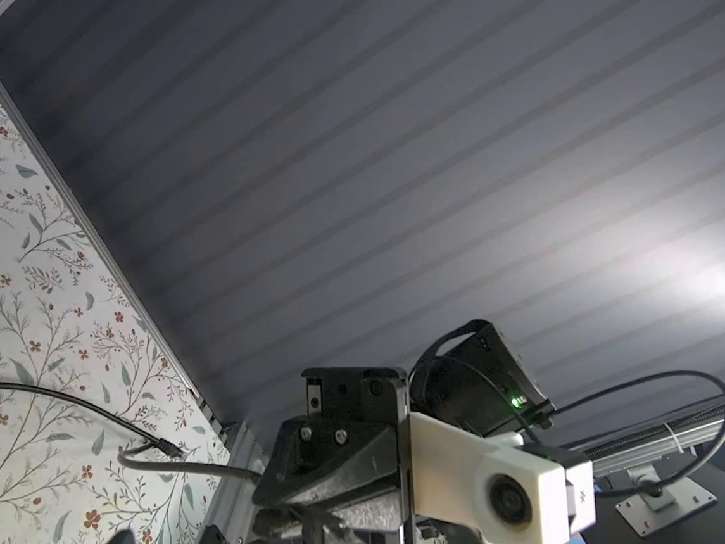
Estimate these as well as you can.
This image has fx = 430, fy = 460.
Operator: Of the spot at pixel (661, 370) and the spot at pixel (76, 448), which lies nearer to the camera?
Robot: the spot at pixel (76, 448)
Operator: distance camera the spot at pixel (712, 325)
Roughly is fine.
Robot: about 692 mm
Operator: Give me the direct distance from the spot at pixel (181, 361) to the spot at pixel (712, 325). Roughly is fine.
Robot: about 809 mm
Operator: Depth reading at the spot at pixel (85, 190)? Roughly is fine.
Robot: about 630 mm
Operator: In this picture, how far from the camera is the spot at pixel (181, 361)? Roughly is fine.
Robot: about 703 mm
